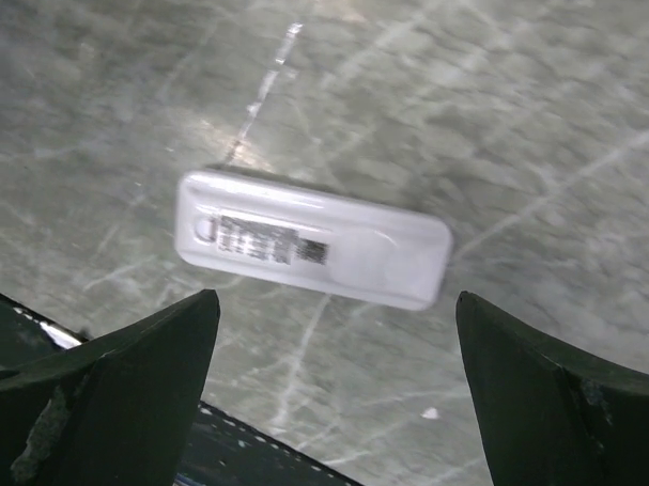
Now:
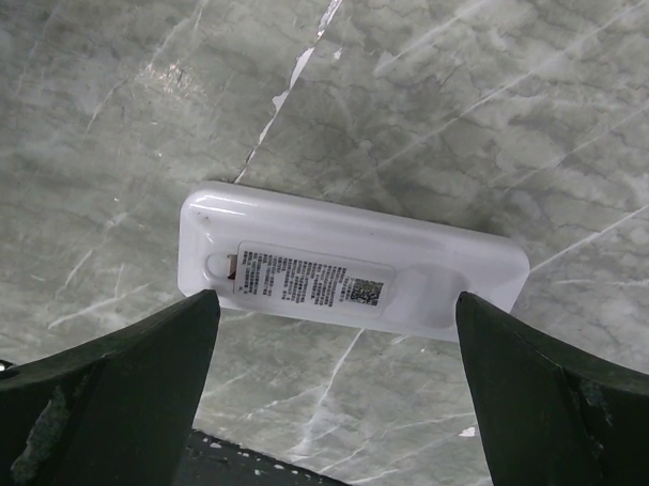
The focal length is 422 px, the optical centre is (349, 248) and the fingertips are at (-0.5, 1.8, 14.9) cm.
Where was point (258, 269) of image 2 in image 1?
[232, 231]
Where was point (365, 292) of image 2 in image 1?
[314, 252]
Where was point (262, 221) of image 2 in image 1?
[236, 193]
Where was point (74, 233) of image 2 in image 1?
[107, 210]
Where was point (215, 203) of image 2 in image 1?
[203, 180]
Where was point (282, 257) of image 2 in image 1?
[250, 221]
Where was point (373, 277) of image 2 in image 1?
[318, 239]
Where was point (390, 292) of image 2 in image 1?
[334, 253]
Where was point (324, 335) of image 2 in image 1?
[295, 305]
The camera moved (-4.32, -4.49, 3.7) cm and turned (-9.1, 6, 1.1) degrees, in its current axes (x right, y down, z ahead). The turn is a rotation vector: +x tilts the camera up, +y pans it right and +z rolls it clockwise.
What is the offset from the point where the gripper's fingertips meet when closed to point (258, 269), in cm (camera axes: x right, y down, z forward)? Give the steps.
Same point in image 1: (232, 231)
Lens distortion: small
Without the rotation = (232, 231) rotated by (9.1, -6, -1.1) degrees = (179, 164)
Disparity in y = 164 - 269 = -105 px
Pixels from centre = 164 - 248 = -84 px
Depth = (focal length * move down - pixels from centre * move ahead) / disparity = (422 * (-4.49) - (-84) * 3.7) / (-105) = (-1894.78 - (-310.8)) / (-105) = -1583.98 / (-105) = 15.1 cm
Right of the camera = (x - centre x) * depth / focal length = (258 - 349) * 15.1 / 422 = -3.3 cm
Down from the camera = (y - centre y) * depth / focal length = (269 - 248) * 15.1 / 422 = 0.8 cm
Offset = (right, down, depth) - fingertips = (-3.3, 0.8, 15.1) - (-0.5, 1.8, 14.9) = (-2.8, -1.0, 0.2) cm
Between the fingers? maybe
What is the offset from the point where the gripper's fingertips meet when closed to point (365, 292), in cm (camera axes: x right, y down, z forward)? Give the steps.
Same point in image 1: (314, 252)
Lens distortion: small
Without the rotation = (314, 252) rotated by (9.1, -6, -1.1) degrees = (268, 185)
Disparity in y = 185 - 292 = -107 px
Pixels from centre = 185 - 248 = -63 px
Depth = (focal length * move down - pixels from centre * move ahead) / disparity = (422 * (-4.49) - (-63) * 3.7) / (-107) = (-1894.78 - (-233.1)) / (-107) = -1661.68 / (-107) = 15.5 cm
Right of the camera = (x - centre x) * depth / focal length = (365 - 349) * 15.5 / 422 = 0.6 cm
Down from the camera = (y - centre y) * depth / focal length = (292 - 248) * 15.5 / 422 = 1.6 cm
Offset = (right, down, depth) - fingertips = (0.6, 1.6, 15.5) - (-0.5, 1.8, 14.9) = (1.1, -0.2, 0.6) cm
Between the fingers? maybe
